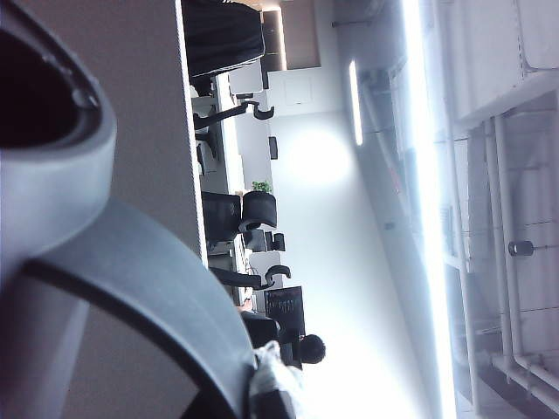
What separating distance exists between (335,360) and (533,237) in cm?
220.7

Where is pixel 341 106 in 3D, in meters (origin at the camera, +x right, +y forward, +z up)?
(0.754, 5.219, 1.343)

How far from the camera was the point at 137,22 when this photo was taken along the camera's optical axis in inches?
13.96

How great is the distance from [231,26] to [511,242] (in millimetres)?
2763

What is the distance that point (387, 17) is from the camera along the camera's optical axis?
17.061ft

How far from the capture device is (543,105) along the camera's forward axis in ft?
10.549

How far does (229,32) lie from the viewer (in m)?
2.728

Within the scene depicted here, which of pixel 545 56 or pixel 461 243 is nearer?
pixel 545 56

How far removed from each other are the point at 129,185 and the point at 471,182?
3809mm

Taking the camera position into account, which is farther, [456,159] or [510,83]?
[456,159]

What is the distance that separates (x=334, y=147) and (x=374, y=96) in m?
0.923

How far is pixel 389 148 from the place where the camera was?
198.18 inches

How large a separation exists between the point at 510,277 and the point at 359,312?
1585 mm

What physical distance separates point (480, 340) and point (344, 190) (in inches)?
84.20

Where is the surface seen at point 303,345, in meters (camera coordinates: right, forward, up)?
(0.135, 2.836, -0.977)

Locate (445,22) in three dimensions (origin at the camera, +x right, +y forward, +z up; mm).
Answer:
(1504, 3720, 1734)

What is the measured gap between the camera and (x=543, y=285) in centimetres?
323.2

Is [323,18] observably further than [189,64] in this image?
Yes

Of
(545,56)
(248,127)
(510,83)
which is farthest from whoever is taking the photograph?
(248,127)

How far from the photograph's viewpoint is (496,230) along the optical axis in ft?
11.329

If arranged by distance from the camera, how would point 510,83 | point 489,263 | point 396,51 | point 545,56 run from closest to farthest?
point 545,56 → point 510,83 → point 489,263 → point 396,51

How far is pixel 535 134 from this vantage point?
128.93 inches

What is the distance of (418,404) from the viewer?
4.053 meters
